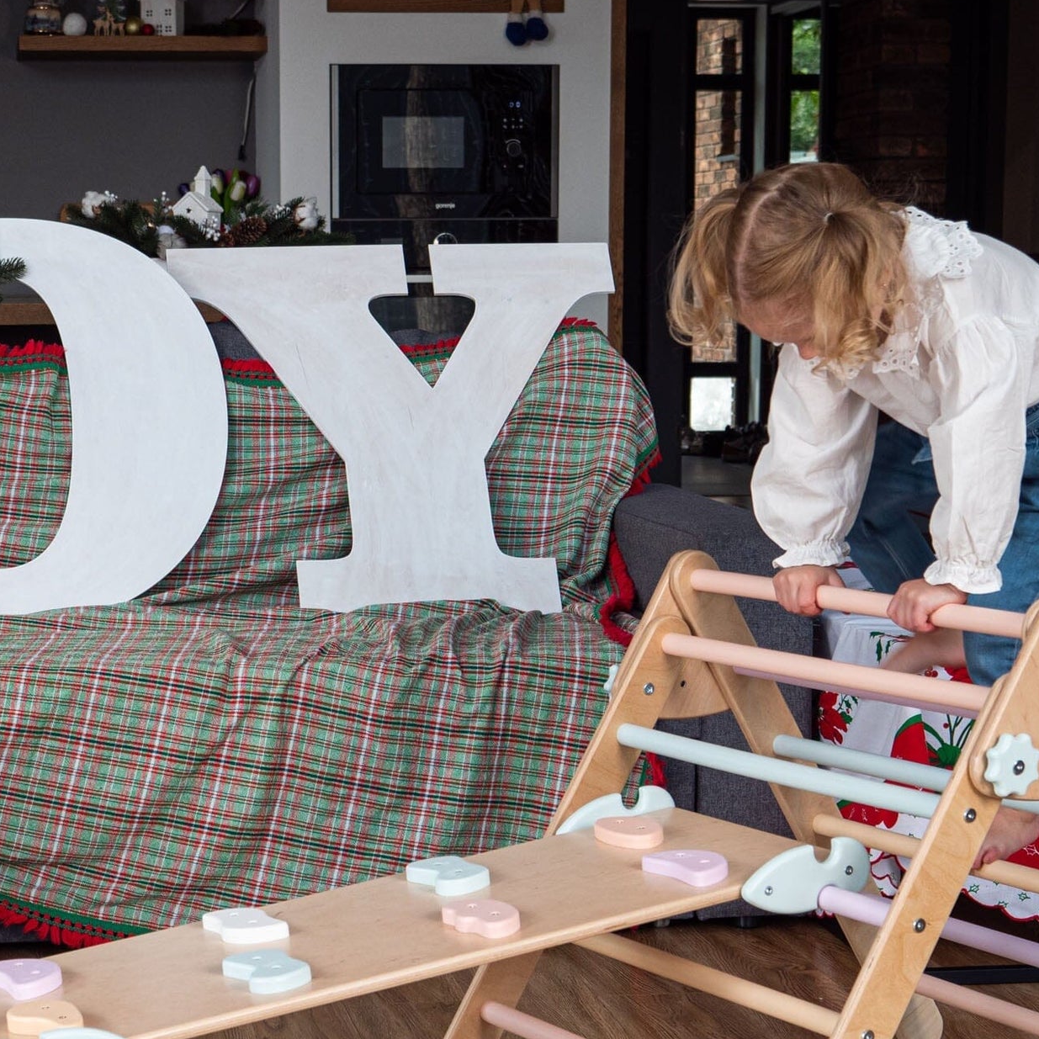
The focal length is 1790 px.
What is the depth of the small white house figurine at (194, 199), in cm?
322.7
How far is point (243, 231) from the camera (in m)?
3.18
